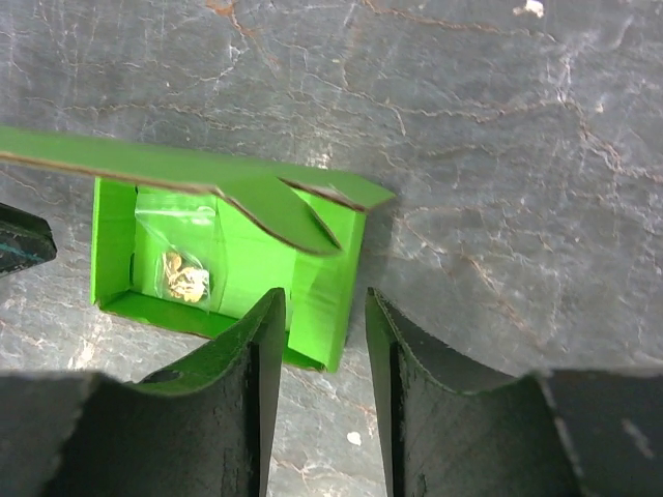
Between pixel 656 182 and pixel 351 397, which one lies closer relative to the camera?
pixel 656 182

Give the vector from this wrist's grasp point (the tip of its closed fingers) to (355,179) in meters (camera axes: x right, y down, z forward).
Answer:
(0.013, -0.047, 0.021)

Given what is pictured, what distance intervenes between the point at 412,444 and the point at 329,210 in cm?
10.4

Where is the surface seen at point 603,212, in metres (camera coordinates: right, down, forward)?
(0.108, -0.014, 0.158)

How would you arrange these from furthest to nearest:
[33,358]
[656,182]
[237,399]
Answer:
[33,358] → [656,182] → [237,399]

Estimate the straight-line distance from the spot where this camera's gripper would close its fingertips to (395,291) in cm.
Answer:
4.7

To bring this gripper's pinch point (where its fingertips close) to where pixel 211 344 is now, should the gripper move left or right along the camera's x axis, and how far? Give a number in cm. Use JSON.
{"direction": "left", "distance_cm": 2.5}

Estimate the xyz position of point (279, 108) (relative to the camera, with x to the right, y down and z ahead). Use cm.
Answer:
(-2.3, -6.5, 18.7)

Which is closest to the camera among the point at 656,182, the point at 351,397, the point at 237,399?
the point at 237,399

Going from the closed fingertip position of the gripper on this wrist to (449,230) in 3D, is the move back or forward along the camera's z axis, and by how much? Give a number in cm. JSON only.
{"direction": "forward", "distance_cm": 2.5}

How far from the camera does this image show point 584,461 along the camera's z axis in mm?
30

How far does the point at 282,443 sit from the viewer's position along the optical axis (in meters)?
0.209

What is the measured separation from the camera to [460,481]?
0.185ft

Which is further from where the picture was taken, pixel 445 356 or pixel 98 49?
pixel 98 49

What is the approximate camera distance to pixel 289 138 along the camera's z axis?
0.616ft

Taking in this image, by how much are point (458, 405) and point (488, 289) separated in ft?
0.451

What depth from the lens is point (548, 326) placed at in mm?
168

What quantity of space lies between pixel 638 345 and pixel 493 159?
9.4 centimetres

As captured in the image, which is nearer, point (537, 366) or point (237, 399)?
point (237, 399)

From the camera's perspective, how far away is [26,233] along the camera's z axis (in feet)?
0.613

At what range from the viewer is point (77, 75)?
0.215 meters

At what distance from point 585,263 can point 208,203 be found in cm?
16.9

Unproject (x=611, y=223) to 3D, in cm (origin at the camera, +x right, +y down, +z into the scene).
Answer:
(11.1, -1.0, 15.7)

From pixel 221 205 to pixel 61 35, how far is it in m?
0.130

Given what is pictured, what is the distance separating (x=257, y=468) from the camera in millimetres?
93

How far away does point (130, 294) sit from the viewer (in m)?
0.211

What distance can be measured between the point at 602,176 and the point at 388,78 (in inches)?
3.70
